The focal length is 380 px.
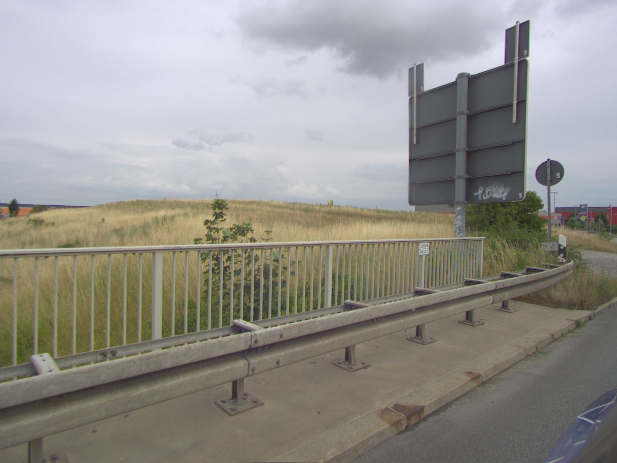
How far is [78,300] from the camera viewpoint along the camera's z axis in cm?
1325

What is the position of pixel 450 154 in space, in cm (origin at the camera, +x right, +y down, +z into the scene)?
(426, -222, 1184)

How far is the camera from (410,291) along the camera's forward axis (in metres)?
8.28

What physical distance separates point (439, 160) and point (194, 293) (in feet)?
27.6

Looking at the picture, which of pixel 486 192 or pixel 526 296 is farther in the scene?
pixel 486 192

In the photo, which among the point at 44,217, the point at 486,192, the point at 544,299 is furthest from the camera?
the point at 44,217

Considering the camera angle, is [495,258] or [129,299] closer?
[495,258]

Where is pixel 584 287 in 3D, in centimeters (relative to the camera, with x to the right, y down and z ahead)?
(519, 102, 762)

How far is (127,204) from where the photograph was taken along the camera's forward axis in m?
54.9

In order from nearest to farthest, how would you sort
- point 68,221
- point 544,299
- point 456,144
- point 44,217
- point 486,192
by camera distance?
1. point 544,299
2. point 486,192
3. point 456,144
4. point 68,221
5. point 44,217

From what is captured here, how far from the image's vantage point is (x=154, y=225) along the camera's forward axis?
2650 centimetres

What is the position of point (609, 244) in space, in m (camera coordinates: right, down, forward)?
(21.71, 0.88, 29.34)

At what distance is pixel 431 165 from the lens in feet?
40.6

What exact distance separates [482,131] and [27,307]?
1639 cm

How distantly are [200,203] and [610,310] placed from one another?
45885 millimetres

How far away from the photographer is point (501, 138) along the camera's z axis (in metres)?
10.6

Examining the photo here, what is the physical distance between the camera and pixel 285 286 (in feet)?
31.0

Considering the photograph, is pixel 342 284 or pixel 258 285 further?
pixel 258 285

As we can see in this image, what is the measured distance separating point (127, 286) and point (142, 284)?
2.50ft

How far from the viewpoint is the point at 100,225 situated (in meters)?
29.5

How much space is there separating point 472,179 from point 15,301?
18375 millimetres

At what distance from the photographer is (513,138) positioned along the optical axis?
1028 centimetres

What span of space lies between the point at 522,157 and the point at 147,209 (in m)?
41.5
